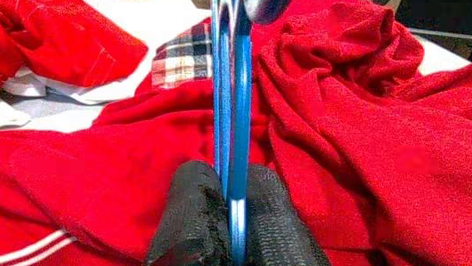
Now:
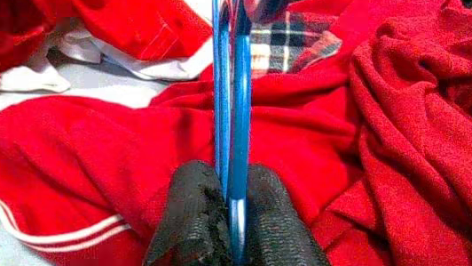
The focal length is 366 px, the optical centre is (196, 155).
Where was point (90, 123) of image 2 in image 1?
[25, 151]
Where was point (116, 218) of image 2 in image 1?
[61, 232]
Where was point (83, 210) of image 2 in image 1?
[29, 229]
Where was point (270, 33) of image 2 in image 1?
[191, 45]
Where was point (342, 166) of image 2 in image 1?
[260, 152]
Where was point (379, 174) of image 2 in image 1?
[284, 153]
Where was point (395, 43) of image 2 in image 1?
[291, 38]
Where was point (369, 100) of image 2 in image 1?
[273, 91]
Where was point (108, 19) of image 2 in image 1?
[44, 54]
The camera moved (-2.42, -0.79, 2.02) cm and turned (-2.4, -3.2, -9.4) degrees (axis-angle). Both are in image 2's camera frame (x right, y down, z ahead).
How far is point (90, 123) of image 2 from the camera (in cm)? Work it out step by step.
Match in image 1: (25, 151)
Lens distortion: small
With the camera's turn undone = (25, 151) rotated by (2.4, 3.2, 9.4) degrees = (53, 110)
Parallax in x = 53 − 90 = -37 px
Pixels from centre = 53 − 196 = -143 px
Depth = (focal length × move right − pixels from centre × move ahead) / parallax = (366 × (-2.42) − (-143) × 2.02) / (-37) = (-885.72 − (-288.86)) / (-37) = -596.86 / (-37) = 16.1 cm
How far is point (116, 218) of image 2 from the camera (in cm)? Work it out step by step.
Match in image 1: (61, 232)
Lens distortion: small
With the camera's turn undone = (61, 232) rotated by (2.4, 3.2, 9.4) degrees = (75, 194)
Parallax in x = 75 − 116 = -41 px
Pixels from centre = 75 − 196 = -121 px
Depth = (focal length × move right − pixels from centre × move ahead) / parallax = (366 × (-2.42) − (-121) × 2.02) / (-41) = (-885.72 − (-244.42)) / (-41) = -641.3 / (-41) = 15.6 cm
